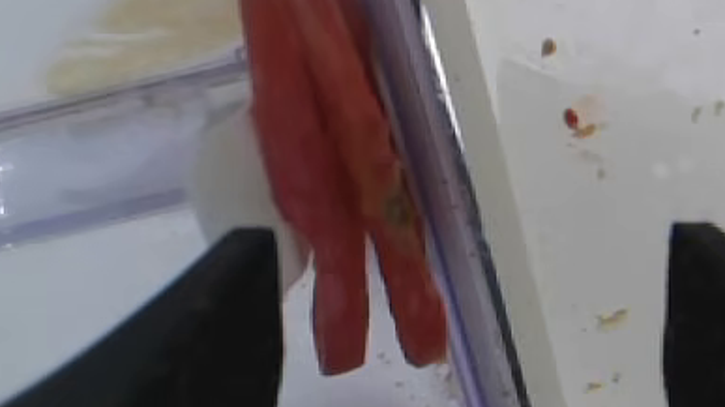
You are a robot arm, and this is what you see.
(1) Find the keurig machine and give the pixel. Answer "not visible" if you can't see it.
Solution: not visible
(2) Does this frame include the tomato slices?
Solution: Yep
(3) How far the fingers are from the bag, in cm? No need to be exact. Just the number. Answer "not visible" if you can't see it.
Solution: not visible
